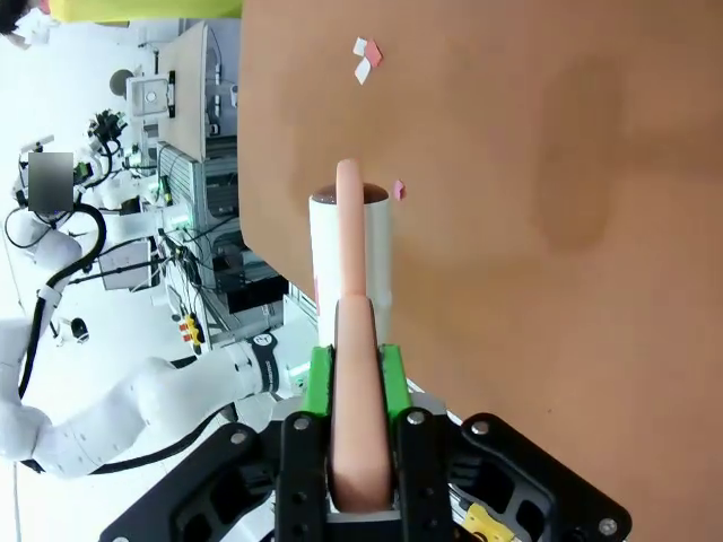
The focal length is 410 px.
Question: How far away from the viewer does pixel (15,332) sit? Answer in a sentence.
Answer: The distance between the lens and pixel (15,332) is 58.8 cm.

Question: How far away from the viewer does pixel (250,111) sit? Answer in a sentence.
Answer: The distance between the lens and pixel (250,111) is 71.2 cm.

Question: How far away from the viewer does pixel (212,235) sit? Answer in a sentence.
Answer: The distance between the lens and pixel (212,235) is 173.3 cm.

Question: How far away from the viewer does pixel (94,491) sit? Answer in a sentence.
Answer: The distance between the lens and pixel (94,491) is 207.6 cm.

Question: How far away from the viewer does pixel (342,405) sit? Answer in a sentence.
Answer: The distance between the lens and pixel (342,405) is 11.6 cm.

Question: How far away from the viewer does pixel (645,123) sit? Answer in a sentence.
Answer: The distance between the lens and pixel (645,123) is 21.2 cm.

